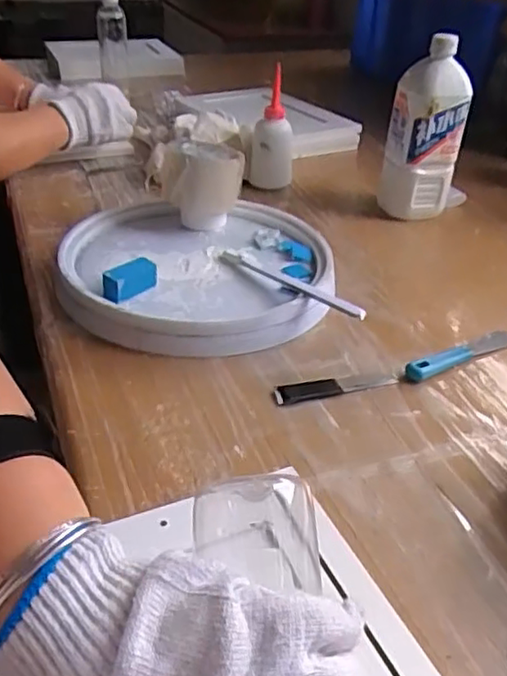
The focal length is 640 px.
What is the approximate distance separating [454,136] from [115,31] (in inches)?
37.07

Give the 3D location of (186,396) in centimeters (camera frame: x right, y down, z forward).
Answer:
(-5.9, 5.1, 55.9)

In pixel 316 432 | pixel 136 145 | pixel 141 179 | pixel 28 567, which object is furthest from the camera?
pixel 136 145

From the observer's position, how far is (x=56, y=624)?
0.726ft

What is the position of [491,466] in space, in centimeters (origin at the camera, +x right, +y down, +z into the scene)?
(18.8, 10.2, 52.4)

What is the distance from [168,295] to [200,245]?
12.0cm

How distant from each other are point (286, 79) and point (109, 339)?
110.5cm

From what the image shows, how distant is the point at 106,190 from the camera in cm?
94.3

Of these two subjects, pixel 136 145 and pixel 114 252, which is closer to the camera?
pixel 114 252

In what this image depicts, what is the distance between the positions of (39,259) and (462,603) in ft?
1.886

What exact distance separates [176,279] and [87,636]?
49.6 cm

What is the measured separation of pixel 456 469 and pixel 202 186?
0.418 metres

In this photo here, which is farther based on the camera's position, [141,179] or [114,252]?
[141,179]

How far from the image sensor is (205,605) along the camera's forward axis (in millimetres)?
228

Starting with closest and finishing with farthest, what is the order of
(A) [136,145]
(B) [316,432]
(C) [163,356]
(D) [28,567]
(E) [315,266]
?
(D) [28,567] < (B) [316,432] < (C) [163,356] < (E) [315,266] < (A) [136,145]

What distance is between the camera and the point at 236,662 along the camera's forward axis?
0.221m

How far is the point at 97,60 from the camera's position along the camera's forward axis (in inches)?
61.33

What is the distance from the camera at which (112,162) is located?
41.46 inches

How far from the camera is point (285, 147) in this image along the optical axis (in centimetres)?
93.8

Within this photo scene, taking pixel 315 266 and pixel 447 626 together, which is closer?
pixel 447 626

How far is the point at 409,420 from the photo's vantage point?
1.814 ft

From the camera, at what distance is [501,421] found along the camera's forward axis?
572 millimetres

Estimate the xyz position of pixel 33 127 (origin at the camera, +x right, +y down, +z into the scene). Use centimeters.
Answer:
(-29.4, -28.3, 84.6)
